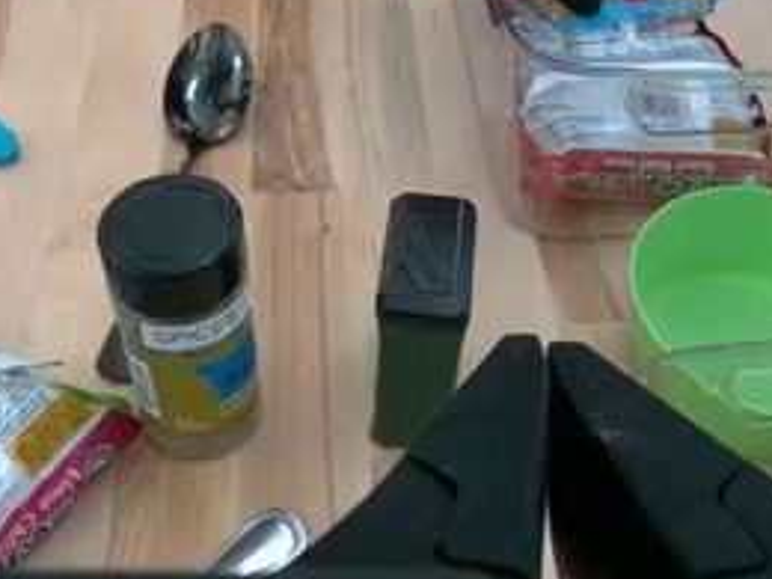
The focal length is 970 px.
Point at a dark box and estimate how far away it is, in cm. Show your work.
Position in the image: (420, 295)
Opposite edges: (377, 318), (466, 324)
Span in pixels = √((466 − 377)² + (324 − 318)²) = 89 px
Real span ≈ 2.9 cm
Depth = focal length × real span / span in pixels = 970 × 2.9 / 89 = 31.6 cm
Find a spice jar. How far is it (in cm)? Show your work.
Position in the image: (176, 319)
Opposite edges: (113, 321), (250, 311)
Span in pixels = √((250 − 113)² + (321 − 311)²) = 137 px
Real span ≈ 4.2 cm
Depth = focal length × real span / span in pixels = 970 × 4.2 / 137 = 29.7 cm
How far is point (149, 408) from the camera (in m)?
0.339
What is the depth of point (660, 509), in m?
0.067
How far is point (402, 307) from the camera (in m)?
0.313
